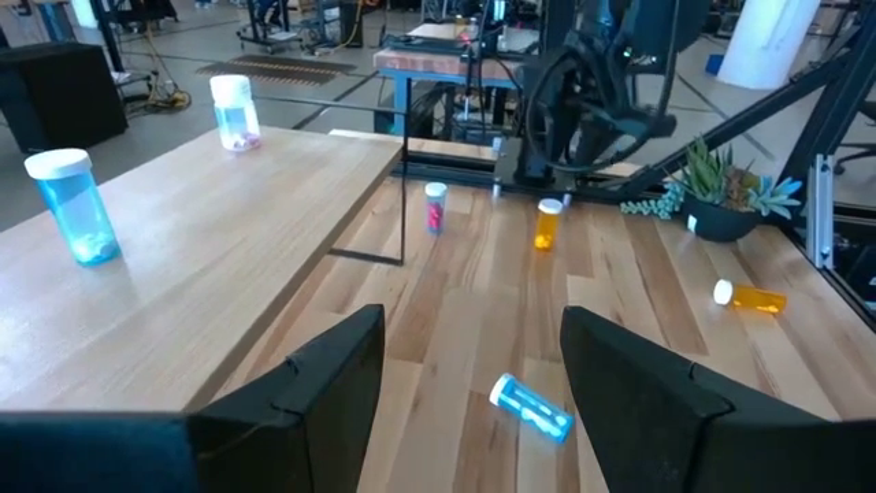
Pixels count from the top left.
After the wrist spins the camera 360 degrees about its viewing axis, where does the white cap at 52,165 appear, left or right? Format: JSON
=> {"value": "left"}
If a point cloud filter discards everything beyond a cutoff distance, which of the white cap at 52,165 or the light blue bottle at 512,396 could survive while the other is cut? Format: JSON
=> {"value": "the white cap"}
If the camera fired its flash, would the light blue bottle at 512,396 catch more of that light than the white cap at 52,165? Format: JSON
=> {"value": "no"}
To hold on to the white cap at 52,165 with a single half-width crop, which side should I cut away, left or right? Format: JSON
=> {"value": "right"}
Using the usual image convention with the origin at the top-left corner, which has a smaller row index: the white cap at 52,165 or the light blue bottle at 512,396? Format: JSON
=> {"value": "the white cap"}
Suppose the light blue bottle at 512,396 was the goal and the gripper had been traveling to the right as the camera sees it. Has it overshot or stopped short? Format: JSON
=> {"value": "stopped short"}
